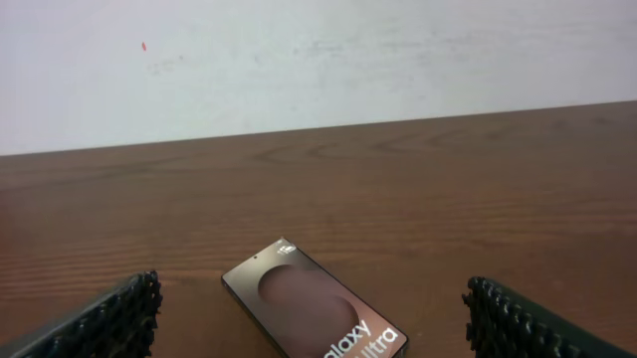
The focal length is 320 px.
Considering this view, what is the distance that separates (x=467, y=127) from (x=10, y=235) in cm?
68.9

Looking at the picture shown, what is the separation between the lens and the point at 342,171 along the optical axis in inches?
18.69

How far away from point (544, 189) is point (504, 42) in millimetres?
314

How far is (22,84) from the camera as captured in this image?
51.7cm

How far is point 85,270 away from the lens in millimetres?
326

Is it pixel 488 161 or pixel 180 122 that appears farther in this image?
pixel 180 122

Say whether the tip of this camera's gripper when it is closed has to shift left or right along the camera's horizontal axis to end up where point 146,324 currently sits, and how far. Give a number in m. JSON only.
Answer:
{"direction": "left", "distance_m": 0.046}

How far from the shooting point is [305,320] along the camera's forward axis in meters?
0.259

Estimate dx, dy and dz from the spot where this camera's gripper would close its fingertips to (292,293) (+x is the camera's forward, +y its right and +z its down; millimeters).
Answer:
(186, -24, 66)

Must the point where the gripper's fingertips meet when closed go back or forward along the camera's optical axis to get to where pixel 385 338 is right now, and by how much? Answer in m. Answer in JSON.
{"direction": "forward", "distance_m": 0.147}

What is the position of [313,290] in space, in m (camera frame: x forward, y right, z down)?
(0.284, -0.007, 0.098)

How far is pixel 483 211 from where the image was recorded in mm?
384

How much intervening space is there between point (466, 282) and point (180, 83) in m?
0.514

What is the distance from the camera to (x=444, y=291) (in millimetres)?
289

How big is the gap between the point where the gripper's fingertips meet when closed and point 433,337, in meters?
0.202

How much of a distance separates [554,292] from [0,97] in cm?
80.1

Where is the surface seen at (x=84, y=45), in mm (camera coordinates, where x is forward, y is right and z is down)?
(501, -371, -210)

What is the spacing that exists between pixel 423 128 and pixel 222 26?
1.268 ft

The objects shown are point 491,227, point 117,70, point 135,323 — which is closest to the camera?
point 135,323

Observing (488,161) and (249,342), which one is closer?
(249,342)

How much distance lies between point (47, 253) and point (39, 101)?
1.068 feet

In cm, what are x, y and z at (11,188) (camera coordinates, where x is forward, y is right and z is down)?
(47.4, -45.8, 1.3)

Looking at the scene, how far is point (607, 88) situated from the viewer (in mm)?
664

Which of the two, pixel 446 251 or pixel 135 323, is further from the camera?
pixel 446 251

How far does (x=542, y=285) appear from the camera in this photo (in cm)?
28.9

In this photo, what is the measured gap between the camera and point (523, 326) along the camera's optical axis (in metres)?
0.071

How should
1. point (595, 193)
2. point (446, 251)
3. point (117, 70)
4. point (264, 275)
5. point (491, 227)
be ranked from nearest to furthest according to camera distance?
point (264, 275), point (446, 251), point (491, 227), point (595, 193), point (117, 70)
